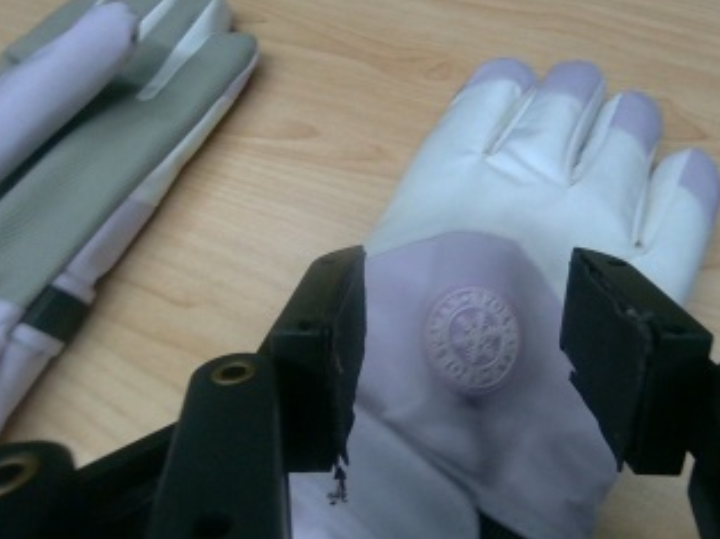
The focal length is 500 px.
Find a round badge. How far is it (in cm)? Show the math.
Position in the image: (473, 324)
Edge pixels: (450, 382), (494, 294)
Apparent size = √((494 − 450)² + (382 − 294)²) = 98 px
Actual size ≈ 2.8 cm
Distance = focal length × actual size ÷ apparent size = 500 × 2.8 ÷ 98 = 14.3 cm
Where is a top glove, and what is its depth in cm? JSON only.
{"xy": [530, 184], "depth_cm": 16.7}
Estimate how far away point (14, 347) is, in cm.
16.2
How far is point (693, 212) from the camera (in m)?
0.163
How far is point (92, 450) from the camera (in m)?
0.167
